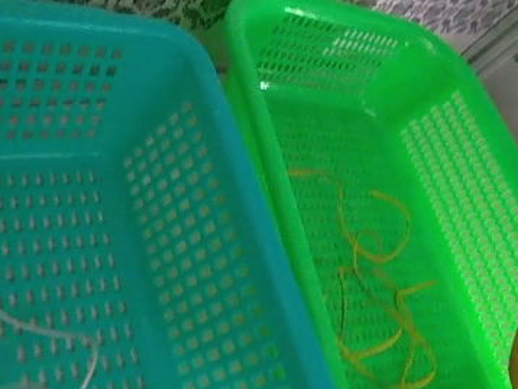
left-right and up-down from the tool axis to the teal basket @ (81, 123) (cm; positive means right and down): (-9, 9)
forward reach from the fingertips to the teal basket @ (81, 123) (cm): 27
